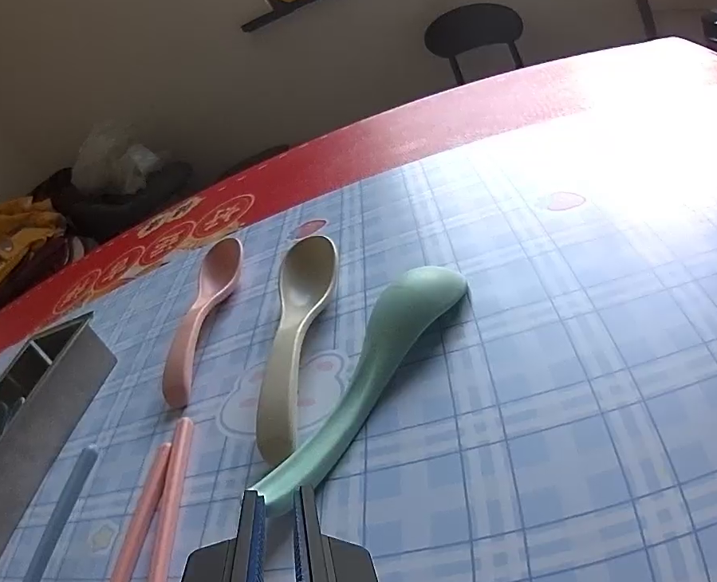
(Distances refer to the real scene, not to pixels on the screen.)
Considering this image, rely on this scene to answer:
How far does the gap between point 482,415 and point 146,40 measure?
1.329 m

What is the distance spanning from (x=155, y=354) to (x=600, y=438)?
0.269m

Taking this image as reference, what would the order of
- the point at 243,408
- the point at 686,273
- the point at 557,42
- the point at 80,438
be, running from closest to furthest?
1. the point at 686,273
2. the point at 243,408
3. the point at 80,438
4. the point at 557,42

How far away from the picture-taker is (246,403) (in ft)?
0.738

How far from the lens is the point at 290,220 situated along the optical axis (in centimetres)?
39.2

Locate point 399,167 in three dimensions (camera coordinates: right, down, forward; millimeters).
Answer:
(36, -101, 394)

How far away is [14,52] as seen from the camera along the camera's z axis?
1.070 metres

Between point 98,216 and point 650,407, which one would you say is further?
point 98,216

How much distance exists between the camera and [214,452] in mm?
204

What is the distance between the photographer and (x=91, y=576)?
165mm

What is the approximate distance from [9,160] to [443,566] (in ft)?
5.093

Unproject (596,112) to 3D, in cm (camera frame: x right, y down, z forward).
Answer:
(19.8, -15.4, 35.4)

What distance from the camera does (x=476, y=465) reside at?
0.498 ft

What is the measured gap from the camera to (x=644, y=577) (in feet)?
0.327

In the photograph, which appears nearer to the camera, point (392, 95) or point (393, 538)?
point (393, 538)

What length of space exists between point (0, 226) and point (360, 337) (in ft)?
3.660

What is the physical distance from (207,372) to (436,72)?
1.152 metres

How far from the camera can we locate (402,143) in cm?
44.3

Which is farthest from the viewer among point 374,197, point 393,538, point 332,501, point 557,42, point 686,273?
point 557,42

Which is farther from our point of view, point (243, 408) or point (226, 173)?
point (226, 173)

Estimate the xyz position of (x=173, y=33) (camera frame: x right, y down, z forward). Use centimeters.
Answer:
(-44.2, -70.5, 111.4)

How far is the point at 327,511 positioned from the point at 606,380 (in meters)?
0.110

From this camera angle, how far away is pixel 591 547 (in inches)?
4.48
